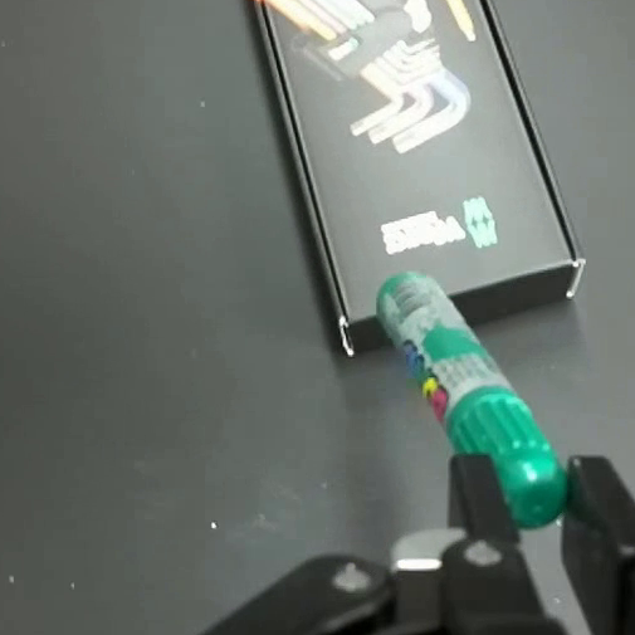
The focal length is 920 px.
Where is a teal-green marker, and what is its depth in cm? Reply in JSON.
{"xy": [480, 410], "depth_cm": 18.5}
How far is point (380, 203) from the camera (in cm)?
36.2
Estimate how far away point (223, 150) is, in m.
0.418
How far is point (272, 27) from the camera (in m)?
0.393
